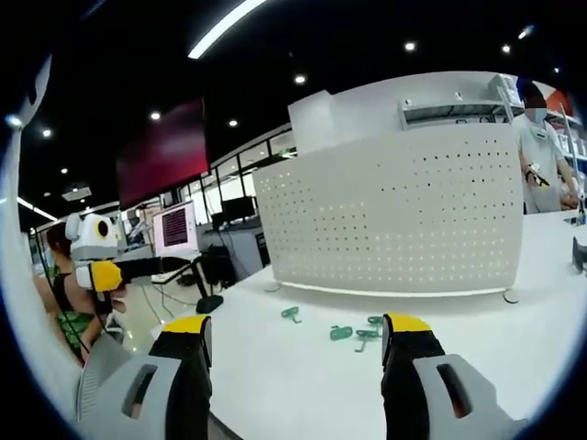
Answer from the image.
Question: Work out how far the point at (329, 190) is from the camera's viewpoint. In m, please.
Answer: 0.448

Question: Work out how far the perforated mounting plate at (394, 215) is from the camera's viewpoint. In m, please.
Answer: 0.375

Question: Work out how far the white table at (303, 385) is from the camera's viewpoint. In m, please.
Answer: 0.226

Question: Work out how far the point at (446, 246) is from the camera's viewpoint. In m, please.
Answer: 0.320

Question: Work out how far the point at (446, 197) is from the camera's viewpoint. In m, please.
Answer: 0.301

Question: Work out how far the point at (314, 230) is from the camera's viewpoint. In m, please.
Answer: 0.501

